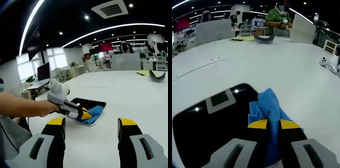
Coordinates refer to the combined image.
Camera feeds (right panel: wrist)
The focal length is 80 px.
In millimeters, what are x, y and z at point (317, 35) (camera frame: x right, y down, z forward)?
(1316, -1110, 1233)

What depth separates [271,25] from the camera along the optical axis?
1097 millimetres

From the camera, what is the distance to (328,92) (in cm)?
18.5

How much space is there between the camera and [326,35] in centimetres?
352.3

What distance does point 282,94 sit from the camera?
0.186 m

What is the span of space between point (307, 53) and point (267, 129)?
61.4 centimetres

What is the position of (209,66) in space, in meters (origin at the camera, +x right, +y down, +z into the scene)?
(-0.190, -0.068, 0.289)

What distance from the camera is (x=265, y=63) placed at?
311mm

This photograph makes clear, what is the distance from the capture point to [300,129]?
66 mm

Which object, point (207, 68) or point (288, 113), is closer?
point (288, 113)

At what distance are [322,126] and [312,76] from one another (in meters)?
0.195

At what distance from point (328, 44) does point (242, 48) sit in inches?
44.21

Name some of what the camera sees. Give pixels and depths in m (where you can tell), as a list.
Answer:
- white board (302, 25): 0.715 m
- grey headset (264, 39): 0.559 m
- blue mesh cleaning cloth (266, 106)
- white table (271, 65): 0.293 m

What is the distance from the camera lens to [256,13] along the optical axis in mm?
4173

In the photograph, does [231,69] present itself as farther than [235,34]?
No

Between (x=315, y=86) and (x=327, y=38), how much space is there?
21.671 feet

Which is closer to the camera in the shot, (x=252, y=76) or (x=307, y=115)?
(x=307, y=115)

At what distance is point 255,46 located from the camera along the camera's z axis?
0.501 meters
